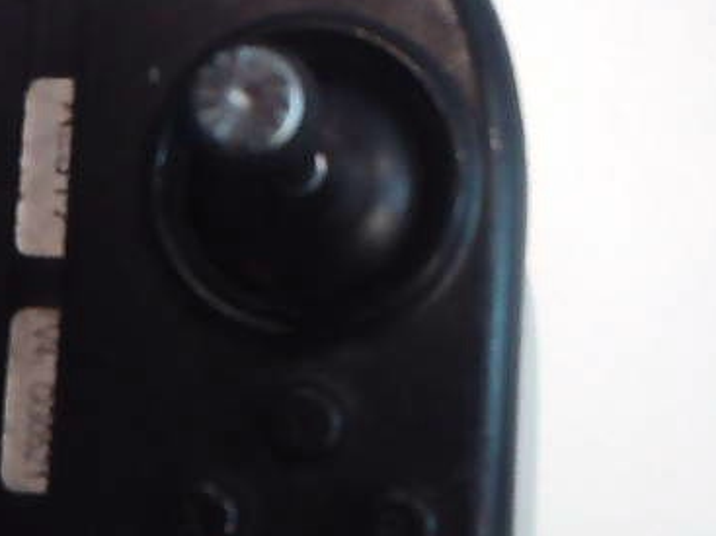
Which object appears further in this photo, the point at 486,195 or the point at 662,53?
the point at 662,53

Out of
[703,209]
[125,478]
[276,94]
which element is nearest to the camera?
[276,94]

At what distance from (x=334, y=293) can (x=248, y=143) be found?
0.022 metres

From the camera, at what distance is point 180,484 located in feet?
0.275

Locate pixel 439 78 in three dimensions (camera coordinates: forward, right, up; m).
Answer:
(0.084, 0.008, 0.018)

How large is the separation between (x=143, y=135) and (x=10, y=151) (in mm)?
21

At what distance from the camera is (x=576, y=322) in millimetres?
119

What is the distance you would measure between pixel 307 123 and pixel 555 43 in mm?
66

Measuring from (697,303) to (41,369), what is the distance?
0.269ft

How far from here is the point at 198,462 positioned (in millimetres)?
84

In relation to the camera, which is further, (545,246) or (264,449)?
(545,246)

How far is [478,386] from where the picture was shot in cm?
8.0

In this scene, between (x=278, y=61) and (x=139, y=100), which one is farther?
(x=139, y=100)

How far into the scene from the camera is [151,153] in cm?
8.8

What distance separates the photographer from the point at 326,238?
8.1cm

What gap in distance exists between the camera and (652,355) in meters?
0.118

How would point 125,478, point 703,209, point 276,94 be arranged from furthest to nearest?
point 703,209
point 125,478
point 276,94

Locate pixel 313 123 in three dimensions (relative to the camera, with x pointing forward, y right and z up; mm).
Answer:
(68, -3, 11)

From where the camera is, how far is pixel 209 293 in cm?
8.5

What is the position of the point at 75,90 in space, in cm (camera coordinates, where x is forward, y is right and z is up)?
(9.2, -2.8, 1.8)

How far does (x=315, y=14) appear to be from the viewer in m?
0.087

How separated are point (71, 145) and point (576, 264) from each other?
6.6 cm
